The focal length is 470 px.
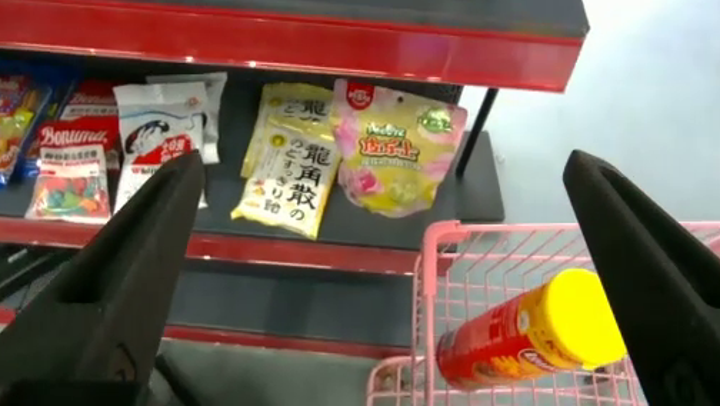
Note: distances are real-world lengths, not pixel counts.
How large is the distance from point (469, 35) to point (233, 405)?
100.4cm

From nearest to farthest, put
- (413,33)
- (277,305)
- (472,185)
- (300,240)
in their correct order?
(413,33)
(300,240)
(277,305)
(472,185)

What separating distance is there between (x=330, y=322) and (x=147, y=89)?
23.66 inches

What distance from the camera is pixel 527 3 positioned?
1.090 ft

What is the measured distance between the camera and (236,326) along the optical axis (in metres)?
1.03

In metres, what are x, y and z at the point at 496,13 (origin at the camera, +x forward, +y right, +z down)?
(0.325, 0.095, -0.132)

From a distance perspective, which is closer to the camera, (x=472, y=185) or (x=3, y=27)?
(x=3, y=27)

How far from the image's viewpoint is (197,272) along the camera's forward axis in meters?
1.08

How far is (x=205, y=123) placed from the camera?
74.0 centimetres

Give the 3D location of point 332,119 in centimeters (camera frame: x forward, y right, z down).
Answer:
(61.7, -3.8, -11.0)

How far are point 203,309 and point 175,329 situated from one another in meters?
0.08

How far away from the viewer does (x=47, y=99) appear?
0.75 m

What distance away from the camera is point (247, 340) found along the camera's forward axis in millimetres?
1051

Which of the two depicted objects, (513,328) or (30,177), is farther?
(30,177)

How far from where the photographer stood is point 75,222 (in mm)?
689

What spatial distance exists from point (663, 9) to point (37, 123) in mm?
2140

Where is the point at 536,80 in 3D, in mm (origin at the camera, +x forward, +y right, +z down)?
(345, 129, -90)

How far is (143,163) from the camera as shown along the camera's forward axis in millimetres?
700

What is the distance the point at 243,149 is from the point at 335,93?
0.754ft

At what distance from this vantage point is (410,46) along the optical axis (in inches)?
12.98

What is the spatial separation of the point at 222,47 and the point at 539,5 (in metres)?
0.23

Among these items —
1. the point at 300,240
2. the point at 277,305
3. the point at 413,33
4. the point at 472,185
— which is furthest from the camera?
the point at 472,185

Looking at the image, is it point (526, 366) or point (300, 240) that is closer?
point (526, 366)
